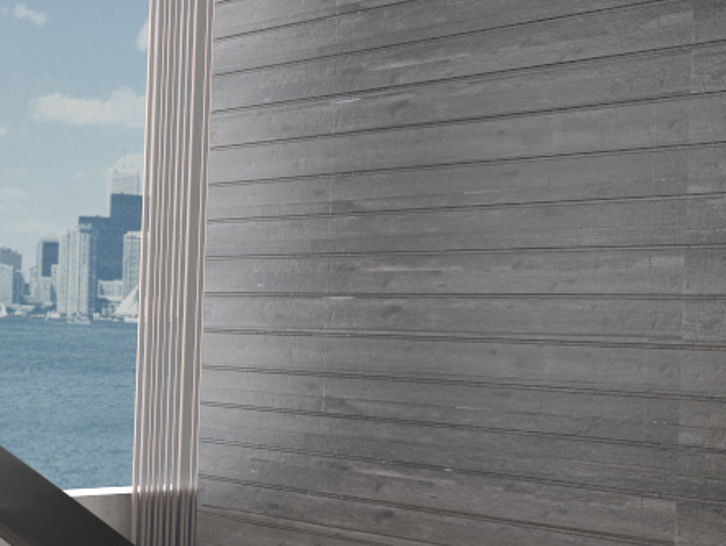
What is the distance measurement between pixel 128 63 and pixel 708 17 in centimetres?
3141

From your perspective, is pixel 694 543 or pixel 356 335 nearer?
pixel 694 543

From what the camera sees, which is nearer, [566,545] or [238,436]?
[566,545]

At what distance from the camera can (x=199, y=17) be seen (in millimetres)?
5648

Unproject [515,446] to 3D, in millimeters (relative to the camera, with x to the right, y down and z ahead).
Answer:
(422, 481, 4000)

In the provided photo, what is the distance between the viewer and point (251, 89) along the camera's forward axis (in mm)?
4948

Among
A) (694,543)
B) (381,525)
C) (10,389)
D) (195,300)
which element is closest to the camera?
(694,543)

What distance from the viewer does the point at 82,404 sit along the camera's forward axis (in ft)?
110

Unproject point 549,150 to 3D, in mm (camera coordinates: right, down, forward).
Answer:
(511, -335, 3973)

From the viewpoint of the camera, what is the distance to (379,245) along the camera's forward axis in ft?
14.6

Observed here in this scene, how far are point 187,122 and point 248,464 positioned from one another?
1.46 metres

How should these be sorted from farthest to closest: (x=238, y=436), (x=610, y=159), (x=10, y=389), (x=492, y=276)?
(x=10, y=389) → (x=238, y=436) → (x=492, y=276) → (x=610, y=159)

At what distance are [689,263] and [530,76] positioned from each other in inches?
29.8

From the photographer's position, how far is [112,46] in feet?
112

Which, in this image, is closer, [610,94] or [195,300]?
[610,94]

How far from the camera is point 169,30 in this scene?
18.4 ft

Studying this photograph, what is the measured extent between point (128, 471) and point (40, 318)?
4056 mm

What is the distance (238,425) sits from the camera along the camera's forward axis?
16.1 feet

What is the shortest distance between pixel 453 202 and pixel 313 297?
2.16 feet

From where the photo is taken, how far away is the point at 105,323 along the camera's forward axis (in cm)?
3377

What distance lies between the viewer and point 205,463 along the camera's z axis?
198 inches

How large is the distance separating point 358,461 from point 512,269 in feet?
2.76

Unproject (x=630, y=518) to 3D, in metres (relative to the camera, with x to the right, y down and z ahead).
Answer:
(0.69, 0.63, 3.70)
